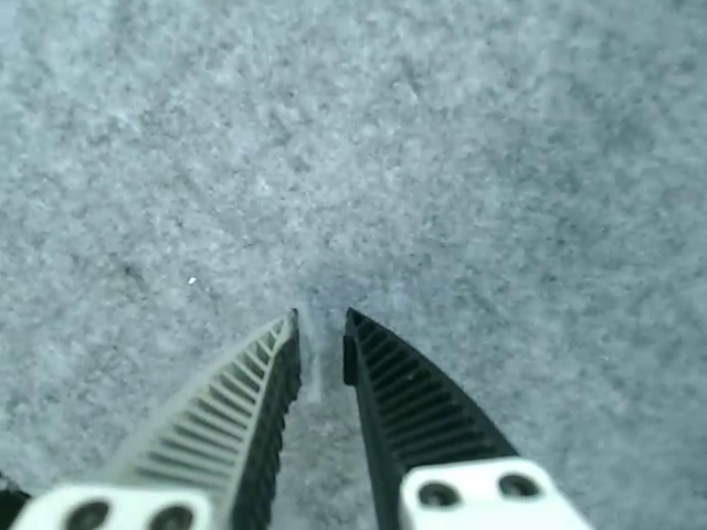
<question>which one is more distant pixel (191, 101) or pixel (87, 370)</question>
<answer>pixel (87, 370)</answer>
